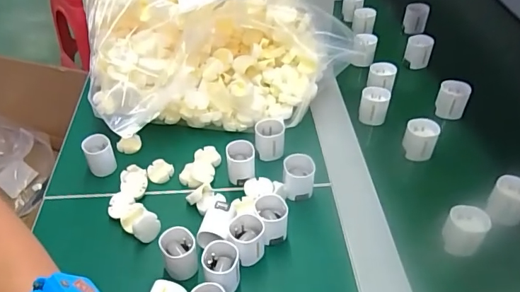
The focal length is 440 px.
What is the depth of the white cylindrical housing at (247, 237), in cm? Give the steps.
Endpoints: (245, 213), (250, 266)
Real size ≈ 4.6 cm
Apparent size = √((250 − 245)² + (266 − 213)²) = 53 px
Distance = focal length × real size ÷ apparent size = 440 × 4.6 ÷ 53 = 38.2 cm
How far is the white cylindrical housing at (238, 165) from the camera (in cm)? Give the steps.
Endpoints: (240, 139), (240, 186)
Real size ≈ 4.7 cm
Apparent size = 186 − 139 = 47 px
Distance = focal length × real size ÷ apparent size = 440 × 4.7 ÷ 47 = 44.0 cm
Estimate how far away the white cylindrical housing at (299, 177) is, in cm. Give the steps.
Endpoints: (299, 153), (299, 200)
Real size ≈ 4.5 cm
Apparent size = 200 − 153 = 47 px
Distance = focal length × real size ÷ apparent size = 440 × 4.5 ÷ 47 = 42.1 cm
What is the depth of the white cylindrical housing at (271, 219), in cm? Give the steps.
Endpoints: (266, 194), (283, 241)
Real size ≈ 4.5 cm
Apparent size = √((283 − 266)² + (241 − 194)²) = 50 px
Distance = focal length × real size ÷ apparent size = 440 × 4.5 ÷ 50 = 39.6 cm
